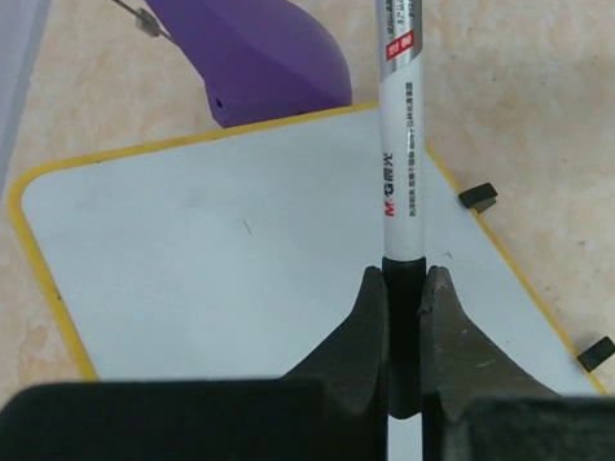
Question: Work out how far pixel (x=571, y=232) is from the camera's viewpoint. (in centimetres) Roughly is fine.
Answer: 41 centimetres

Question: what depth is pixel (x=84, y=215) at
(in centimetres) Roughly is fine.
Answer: 31 centimetres

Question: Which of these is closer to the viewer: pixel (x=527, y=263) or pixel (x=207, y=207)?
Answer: Pixel (x=207, y=207)

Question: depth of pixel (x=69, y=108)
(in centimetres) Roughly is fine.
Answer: 61 centimetres

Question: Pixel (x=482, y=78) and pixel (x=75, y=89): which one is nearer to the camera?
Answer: Pixel (x=482, y=78)

